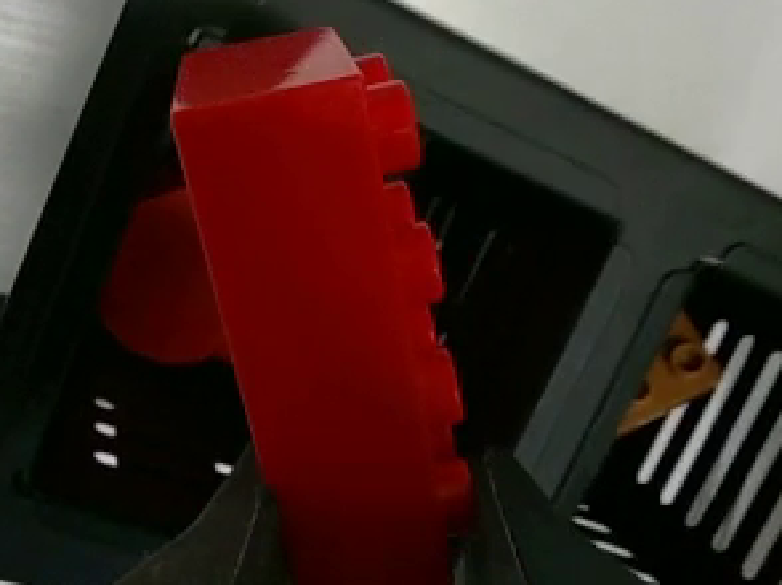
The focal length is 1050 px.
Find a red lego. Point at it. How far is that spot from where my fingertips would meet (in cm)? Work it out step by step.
Where the fingertips would meet: pixel (382, 457), depth: about 14.9 cm
Red lego: pixel (291, 126), depth: about 10.9 cm
Ahead = object depth - fingertip depth = 10.9 - 14.9 = -4.0 cm
Right of the fingertips: about -0.9 cm
Down from the fingertips: about -4.0 cm
Total distance = sqrt(ahead^2 + right^2 + down^2) = sqrt((-4.0)^2 + (-0.9)^2 + (-4.0)^2) = 5.7 cm
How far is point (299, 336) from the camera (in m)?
0.117
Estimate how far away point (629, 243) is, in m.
0.176
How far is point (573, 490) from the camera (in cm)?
18.6
